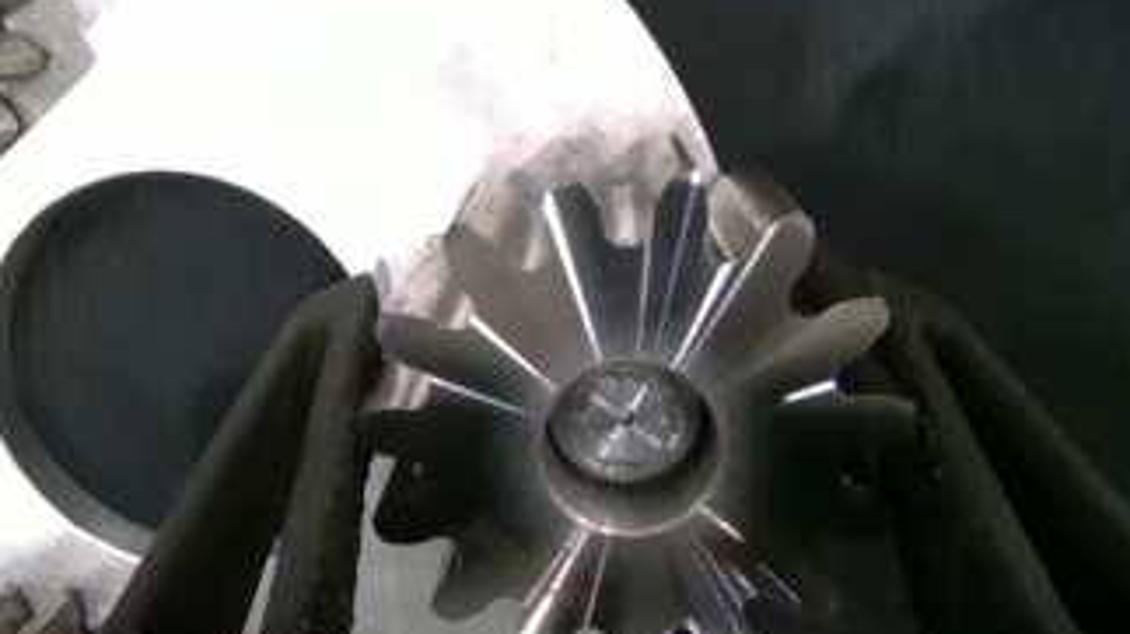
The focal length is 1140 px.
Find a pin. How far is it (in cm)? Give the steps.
Pixel: (624, 429)
Edge pixels: (551, 425), (701, 425)
Span in the image = 701 - 551 = 150 px
Physical span: about 1.3 cm
Distance from the camera = focal length * physical span / span in the image = 1140 * 1.3 / 150 = 9.9 cm
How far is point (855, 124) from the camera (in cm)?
12.8
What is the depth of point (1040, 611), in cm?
7.9
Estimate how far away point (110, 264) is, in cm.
14.0
